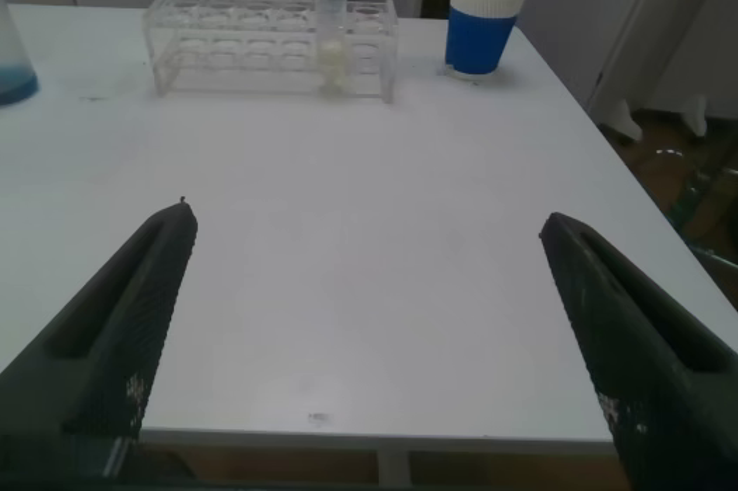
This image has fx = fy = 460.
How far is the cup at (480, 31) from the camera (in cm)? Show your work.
Real span ≈ 6.2 cm
Endpoints: (449, 28), (509, 34)
Apparent span = √((509 - 449)² + (34 - 28)²) = 60 px
Distance from the camera = focal length · real span / apparent span = 460 · 6.2 / 60 = 47.5 cm
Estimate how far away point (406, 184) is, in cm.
36.8
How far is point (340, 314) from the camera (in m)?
0.27
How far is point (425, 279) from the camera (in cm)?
29.6
